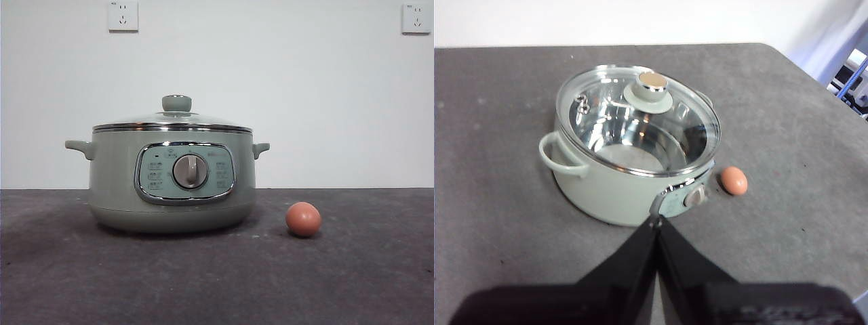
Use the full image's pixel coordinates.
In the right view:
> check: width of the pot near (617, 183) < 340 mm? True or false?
true
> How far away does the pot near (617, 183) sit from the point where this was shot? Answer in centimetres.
Roughly 37.0 cm from the viewpoint.
